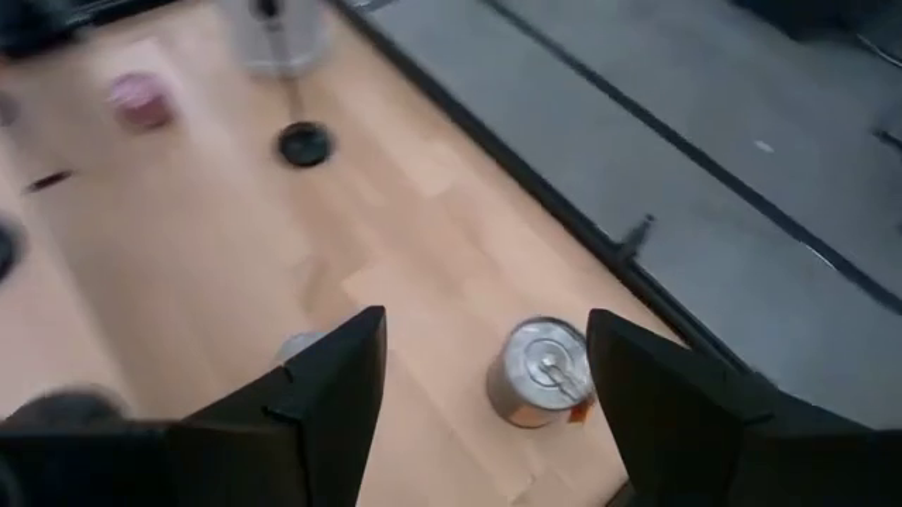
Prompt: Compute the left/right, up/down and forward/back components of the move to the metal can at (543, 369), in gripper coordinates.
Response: Right by 63 millimeters, down by 157 millimeters, forward by 207 millimeters.

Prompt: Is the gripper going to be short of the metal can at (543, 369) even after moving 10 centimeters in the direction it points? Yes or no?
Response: Yes.

